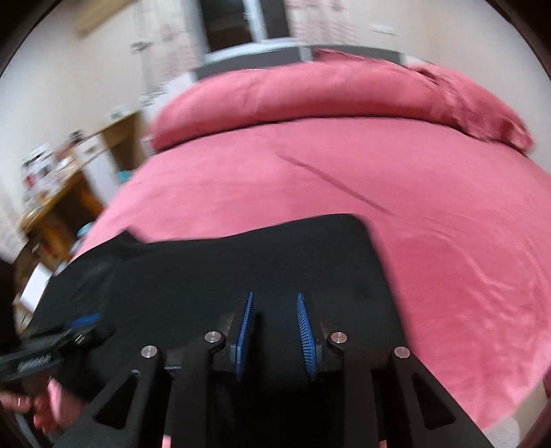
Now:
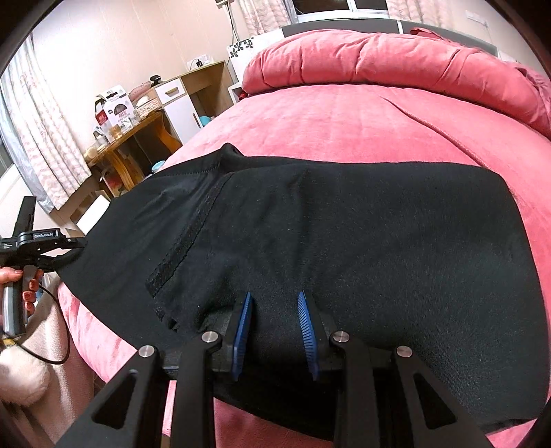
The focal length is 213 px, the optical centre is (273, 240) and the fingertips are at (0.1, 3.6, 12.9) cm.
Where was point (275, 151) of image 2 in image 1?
[165, 226]
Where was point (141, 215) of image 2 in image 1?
[73, 298]
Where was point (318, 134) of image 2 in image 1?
[202, 200]
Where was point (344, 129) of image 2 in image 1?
[224, 190]
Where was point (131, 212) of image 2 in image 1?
[65, 296]
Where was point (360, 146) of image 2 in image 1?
[233, 209]
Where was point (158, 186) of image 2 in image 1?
[81, 272]
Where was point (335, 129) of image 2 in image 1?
[217, 192]
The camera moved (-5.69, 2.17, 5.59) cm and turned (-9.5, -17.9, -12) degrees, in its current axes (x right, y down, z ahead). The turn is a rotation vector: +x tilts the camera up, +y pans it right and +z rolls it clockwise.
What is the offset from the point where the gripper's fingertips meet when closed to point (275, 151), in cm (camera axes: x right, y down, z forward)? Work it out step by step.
Match in image 1: (165, 226)
Lens distortion: too large to triangulate
Estimated depth ≈ 26.8 cm
Right of the camera ≈ 0.3 cm
Down from the camera ≈ -11.9 cm
From the fingertips = (right, down, depth) - fingertips = (0.3, -11.9, 26.8) - (0.1, 3.6, 12.9) = (0.2, -15.5, 13.9) cm
Would the fingertips close on that exact spot? no
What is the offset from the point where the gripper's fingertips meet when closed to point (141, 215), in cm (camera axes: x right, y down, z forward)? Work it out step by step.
Match in image 1: (73, 298)
Lens distortion: too large to triangulate
Estimated depth ≈ 23.6 cm
Right of the camera ≈ -17.1 cm
Down from the camera ≈ -3.2 cm
From the fingertips = (right, down, depth) - fingertips = (-17.1, -3.2, 23.6) - (0.1, 3.6, 12.9) = (-17.2, -6.8, 10.7) cm
Would the fingertips close on that exact spot? no
